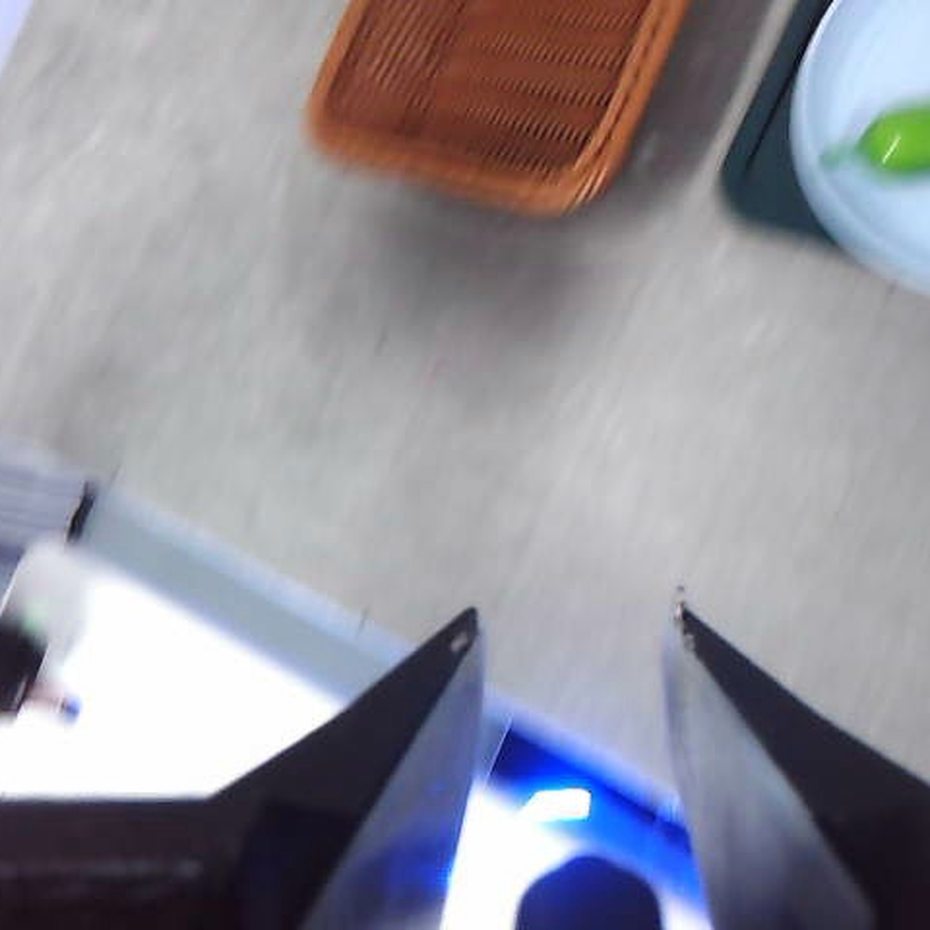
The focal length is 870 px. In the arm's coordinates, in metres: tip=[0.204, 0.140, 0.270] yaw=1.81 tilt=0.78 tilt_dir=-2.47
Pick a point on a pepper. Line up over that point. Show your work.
Pepper: pixel (929, 136)
Going straight down, the gripper lands at: (811, 709)
Offset right in the image ≈ 0.071 m
Offset up in the image ≈ 0.225 m
Image right, in the arm's axes = (cos(yaw), sin(yaw)) = (cos(1.81), sin(1.81)) = (-0.237, 0.972)
Image up, in the arm's axes = (-sin(yaw), cos(yaw)) = (-0.972, -0.237)
Move = offset right × image right + offset up × image up = 0.071 × (-0.237, 0.972) + 0.225 × (-0.972, -0.237) = (-0.236, 0.016) m
New position = tip + move = (0.204, 0.140) + (-0.236, 0.016) = (-0.032, 0.156) m
Length of the move = √((-0.236)² + 0.016²) = 0.237 m
Already lined up (within 0.02 m)? 0.237 ≥ 0.02, so no
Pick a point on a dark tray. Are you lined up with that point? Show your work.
Dark tray: pixel (760, 179)
Going straight down, the gripper lands at: (811, 709)
Offset right in the image ≈ -0.003 m
Offset up in the image ≈ 0.245 m
Image right, in the arm's axes = (cos(yaw), sin(yaw)) = (cos(1.81), sin(1.81)) = (-0.237, 0.972)
Image up, in the arm's axes = (-sin(yaw), cos(yaw)) = (-0.972, -0.237)
Move = offset right × image right + offset up × image up = -0.003 × (-0.237, 0.972) + 0.245 × (-0.972, -0.237) = (-0.237, -0.061) m
New position = tip + move = (0.204, 0.140) + (-0.237, -0.061) = (-0.033, 0.079) m
Length of the move = √((-0.237)² + (-0.061)²) = 0.245 m
Lined up (within 0.02 m)? 0.245 ≥ 0.02, so no
